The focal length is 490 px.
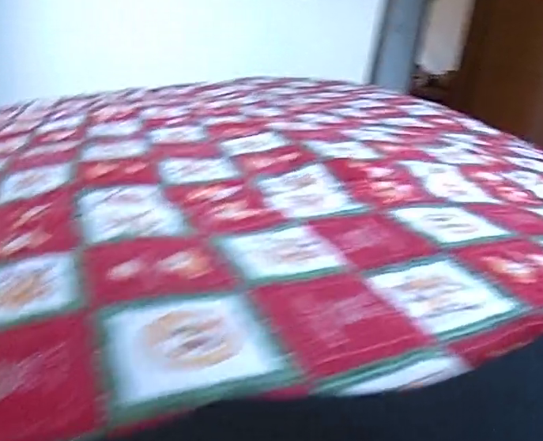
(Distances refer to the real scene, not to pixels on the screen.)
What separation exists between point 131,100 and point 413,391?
1.04m

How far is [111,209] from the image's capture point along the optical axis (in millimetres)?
422

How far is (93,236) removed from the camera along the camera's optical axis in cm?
36.3

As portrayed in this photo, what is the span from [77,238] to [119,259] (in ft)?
0.20

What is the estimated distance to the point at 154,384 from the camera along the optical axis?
0.20 metres

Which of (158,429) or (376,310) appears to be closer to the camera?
(158,429)

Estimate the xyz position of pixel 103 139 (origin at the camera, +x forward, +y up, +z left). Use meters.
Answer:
(0.685, 0.130, 0.250)

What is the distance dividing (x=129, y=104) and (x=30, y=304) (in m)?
0.84

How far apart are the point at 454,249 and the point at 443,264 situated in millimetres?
30

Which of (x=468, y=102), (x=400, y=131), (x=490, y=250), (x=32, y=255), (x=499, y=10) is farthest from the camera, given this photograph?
(x=468, y=102)

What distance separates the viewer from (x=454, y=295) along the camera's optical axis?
12.02 inches

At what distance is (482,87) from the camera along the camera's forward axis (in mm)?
2877

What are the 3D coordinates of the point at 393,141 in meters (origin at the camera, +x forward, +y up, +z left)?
(0.745, 0.130, -0.184)

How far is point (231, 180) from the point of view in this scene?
0.53 meters

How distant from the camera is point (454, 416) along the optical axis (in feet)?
0.59

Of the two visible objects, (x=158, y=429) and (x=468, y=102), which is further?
(x=468, y=102)

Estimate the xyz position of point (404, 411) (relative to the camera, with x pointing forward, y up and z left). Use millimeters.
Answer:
(178, -77, -53)

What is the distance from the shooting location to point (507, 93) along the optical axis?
268.5cm

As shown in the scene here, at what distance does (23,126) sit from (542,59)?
264.4cm

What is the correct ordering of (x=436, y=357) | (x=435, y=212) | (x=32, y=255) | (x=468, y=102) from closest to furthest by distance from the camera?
(x=436, y=357) < (x=32, y=255) < (x=435, y=212) < (x=468, y=102)

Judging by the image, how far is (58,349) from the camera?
0.741 ft

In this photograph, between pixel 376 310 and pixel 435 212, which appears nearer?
pixel 376 310

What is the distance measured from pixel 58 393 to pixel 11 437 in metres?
0.03
